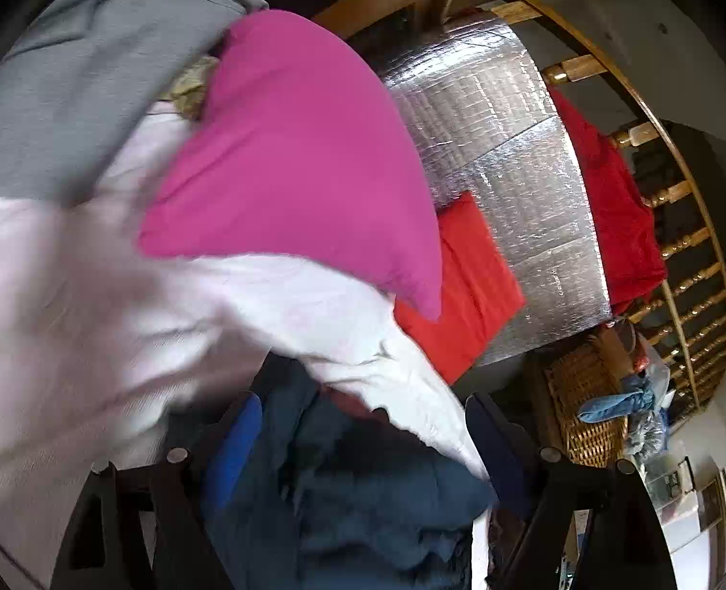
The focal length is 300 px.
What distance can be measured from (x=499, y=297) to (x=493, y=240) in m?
0.155

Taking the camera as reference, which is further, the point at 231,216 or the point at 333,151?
the point at 333,151

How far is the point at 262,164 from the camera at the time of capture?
157 mm

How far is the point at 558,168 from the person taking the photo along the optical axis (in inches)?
22.93

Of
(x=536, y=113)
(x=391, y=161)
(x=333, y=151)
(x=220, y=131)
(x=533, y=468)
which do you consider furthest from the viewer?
(x=536, y=113)

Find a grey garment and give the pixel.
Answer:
[62,90]

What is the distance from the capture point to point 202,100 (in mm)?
194

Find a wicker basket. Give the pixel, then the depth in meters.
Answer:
(582, 408), 0.566 meters

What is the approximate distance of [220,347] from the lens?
22.6 centimetres

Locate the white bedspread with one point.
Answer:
[72, 321]

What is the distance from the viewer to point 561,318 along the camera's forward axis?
800 mm

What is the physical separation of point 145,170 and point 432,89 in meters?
0.611

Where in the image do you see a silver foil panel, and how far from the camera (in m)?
(516,187), 0.644 m

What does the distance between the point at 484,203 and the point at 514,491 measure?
29.13 inches

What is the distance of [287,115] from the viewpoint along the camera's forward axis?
0.545 feet

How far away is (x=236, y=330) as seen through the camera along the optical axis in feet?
0.840

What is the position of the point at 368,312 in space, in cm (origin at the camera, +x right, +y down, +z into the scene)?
(0.7, 2.3, 38.3)

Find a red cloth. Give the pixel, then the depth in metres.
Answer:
(467,283), 0.692 metres

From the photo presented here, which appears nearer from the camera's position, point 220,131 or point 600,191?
point 220,131

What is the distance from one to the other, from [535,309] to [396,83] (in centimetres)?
75.2

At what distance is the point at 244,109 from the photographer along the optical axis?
0.156 metres

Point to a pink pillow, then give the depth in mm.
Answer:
(289, 167), 169 mm

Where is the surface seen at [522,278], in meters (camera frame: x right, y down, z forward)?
(0.466, -0.053, 0.776)
